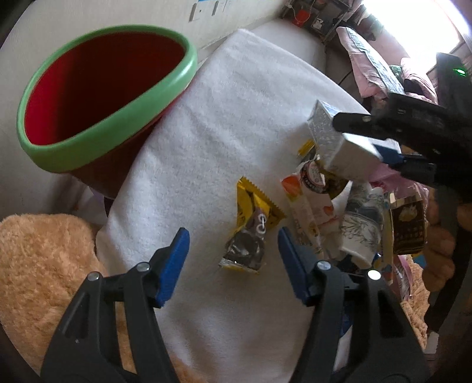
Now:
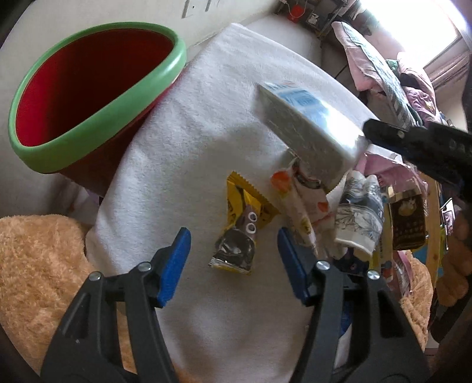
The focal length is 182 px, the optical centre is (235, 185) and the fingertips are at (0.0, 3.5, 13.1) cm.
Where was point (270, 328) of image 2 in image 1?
[273, 329]
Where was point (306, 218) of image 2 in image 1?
[313, 221]
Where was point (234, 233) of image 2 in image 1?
[242, 236]
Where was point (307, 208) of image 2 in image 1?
[314, 211]
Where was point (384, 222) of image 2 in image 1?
[385, 227]
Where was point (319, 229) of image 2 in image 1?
[323, 231]
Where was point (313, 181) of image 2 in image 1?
[319, 186]
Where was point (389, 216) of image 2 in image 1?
[390, 222]
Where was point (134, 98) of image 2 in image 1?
[146, 103]
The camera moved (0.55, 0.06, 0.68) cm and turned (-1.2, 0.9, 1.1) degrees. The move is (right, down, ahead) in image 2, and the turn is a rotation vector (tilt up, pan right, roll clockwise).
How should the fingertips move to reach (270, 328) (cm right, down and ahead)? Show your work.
Match in image 1: (273, 329)
Lens distortion: too large to triangulate
Depth ≈ 13.2 cm
Right of the camera ≈ 3.4 cm
Down from the camera ≈ 13.8 cm
From the fingertips = (right, down, depth) − fingertips = (3.4, 13.8, 13.2) − (0.0, 3.5, 13.1) = (3.4, 10.3, 0.1) cm
Between the fingers? no
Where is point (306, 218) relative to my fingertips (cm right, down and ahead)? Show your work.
Match in image 1: (313, 221)
Lens distortion: small
With the camera's turn undone = (313, 221) rotated by (1.2, -0.9, -1.1) degrees = (310, 215)
Parallax in x = 310 − 306 = 4 px, too small to triangulate
Depth ≈ 13.8 cm
Right of the camera ≈ 5.8 cm
Down from the camera ≈ 2.7 cm
From the fingertips = (right, down, depth) − fingertips = (5.8, 2.7, 13.8) − (0.0, 3.5, 13.1) = (5.8, -0.8, 0.7) cm
Between the fingers? no
